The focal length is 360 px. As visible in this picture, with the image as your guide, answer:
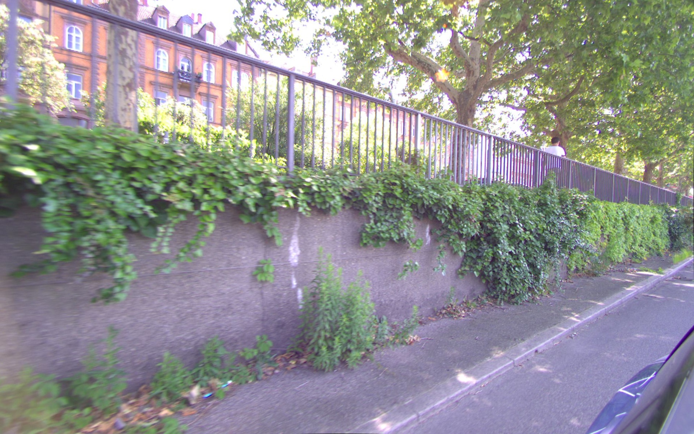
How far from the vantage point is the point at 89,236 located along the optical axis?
6.91ft

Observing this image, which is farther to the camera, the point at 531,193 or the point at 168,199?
the point at 531,193

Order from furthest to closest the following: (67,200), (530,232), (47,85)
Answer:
(530,232)
(47,85)
(67,200)

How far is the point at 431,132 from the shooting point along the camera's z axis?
4981mm

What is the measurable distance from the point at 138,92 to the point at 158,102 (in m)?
0.14

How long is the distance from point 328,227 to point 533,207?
3.97 metres

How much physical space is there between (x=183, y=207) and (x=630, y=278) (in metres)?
9.65

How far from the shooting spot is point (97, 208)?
7.07 feet

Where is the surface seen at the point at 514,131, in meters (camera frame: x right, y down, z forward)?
(10.19, -4.60, 21.22)

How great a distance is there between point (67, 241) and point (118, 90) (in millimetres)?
1237

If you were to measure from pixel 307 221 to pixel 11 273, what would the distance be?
2.12m

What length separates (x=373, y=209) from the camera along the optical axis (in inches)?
153

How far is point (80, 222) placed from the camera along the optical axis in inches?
79.3

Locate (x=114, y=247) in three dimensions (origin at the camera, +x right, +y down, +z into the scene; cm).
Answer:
(-138, 20, 217)

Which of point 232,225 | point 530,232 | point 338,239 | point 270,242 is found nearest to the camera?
point 232,225

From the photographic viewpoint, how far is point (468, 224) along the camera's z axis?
5.09 m

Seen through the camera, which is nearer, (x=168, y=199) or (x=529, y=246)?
(x=168, y=199)

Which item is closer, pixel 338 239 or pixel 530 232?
pixel 338 239

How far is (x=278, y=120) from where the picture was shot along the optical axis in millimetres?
3406

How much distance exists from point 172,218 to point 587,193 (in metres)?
8.80

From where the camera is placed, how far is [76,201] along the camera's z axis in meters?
2.08

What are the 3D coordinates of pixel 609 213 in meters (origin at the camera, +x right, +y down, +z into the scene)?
(7.34, 0.01, 9.85)

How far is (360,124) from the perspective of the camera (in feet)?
13.5
